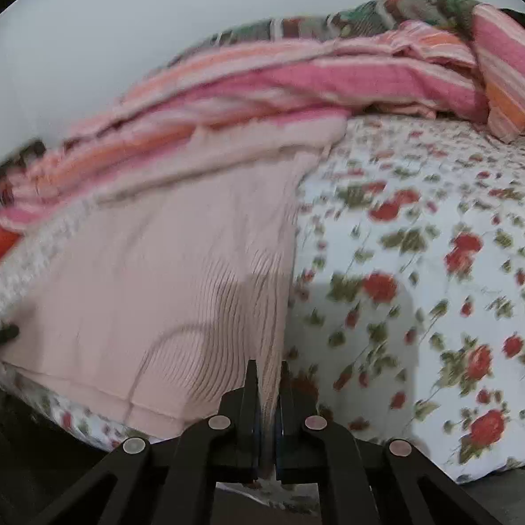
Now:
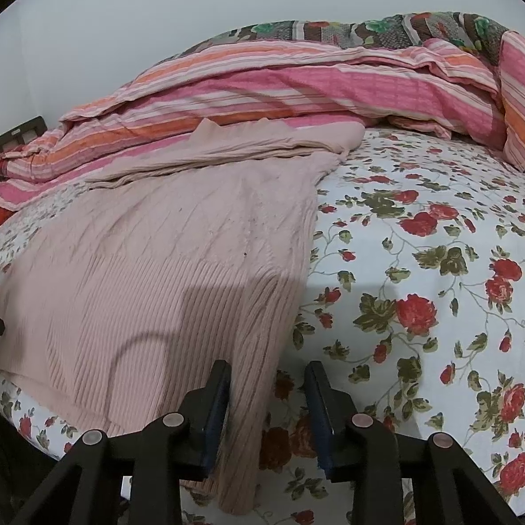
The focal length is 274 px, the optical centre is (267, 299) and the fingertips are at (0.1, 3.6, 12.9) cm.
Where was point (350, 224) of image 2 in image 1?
[325, 218]
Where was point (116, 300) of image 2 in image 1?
[139, 307]
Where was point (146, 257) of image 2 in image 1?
[161, 265]
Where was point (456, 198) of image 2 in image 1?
[423, 182]
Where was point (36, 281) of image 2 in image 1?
[63, 297]
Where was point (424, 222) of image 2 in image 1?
[388, 208]
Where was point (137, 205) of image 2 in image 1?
[147, 217]
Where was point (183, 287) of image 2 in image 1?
[194, 288]
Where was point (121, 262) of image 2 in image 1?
[139, 271]
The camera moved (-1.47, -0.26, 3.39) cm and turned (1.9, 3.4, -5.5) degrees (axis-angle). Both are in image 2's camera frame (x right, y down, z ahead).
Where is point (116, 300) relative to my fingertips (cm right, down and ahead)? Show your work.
In image 1: (139, 307)
Lens distortion: too large to triangulate
Depth by eye ≈ 14.6 cm
Right of the camera ≈ -9.0 cm
Down from the camera ≈ 0.1 cm
From the fingertips = (right, down, depth) - fingertips = (-9.0, 0.1, 14.6) - (0.1, 3.6, 12.9) = (-9.1, -3.5, 1.7) cm
Between the fingers? no
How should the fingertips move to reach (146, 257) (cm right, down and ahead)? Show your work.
In image 1: (161, 265)
Lens distortion: small
With the camera's turn undone = (161, 265) rotated by (-1.9, -3.4, 5.5) degrees = (146, 262)
Parallax in y = 262 - 257 = 5 px, too small to triangulate
Depth by eye ≈ 15.8 cm
Right of the camera ≈ -7.6 cm
Down from the camera ≈ -2.6 cm
From the fingertips = (right, down, depth) - fingertips = (-7.6, -2.6, 15.8) - (0.1, 3.6, 12.9) = (-7.7, -6.2, 2.9) cm
Between the fingers? no
